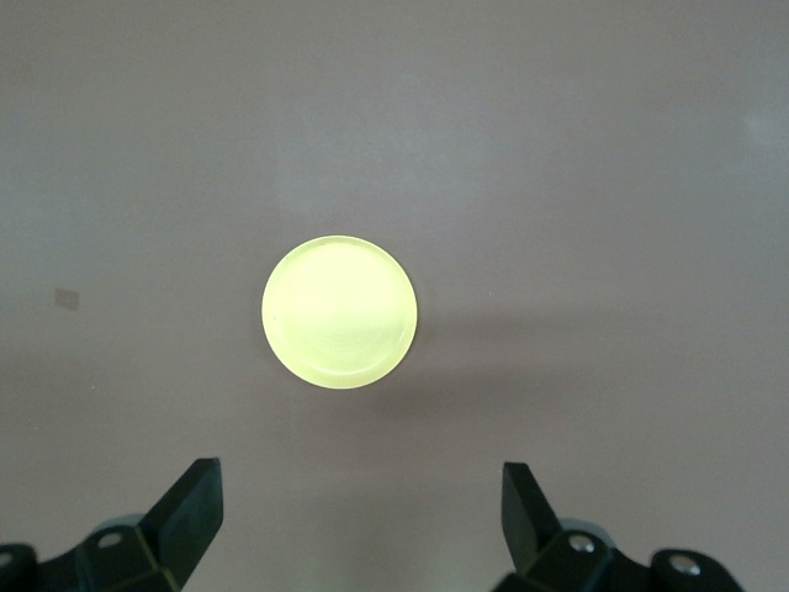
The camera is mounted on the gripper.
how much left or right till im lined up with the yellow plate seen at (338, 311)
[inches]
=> Left 2.3 inches.
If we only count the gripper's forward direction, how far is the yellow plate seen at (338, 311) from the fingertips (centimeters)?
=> 42.0 centimeters.
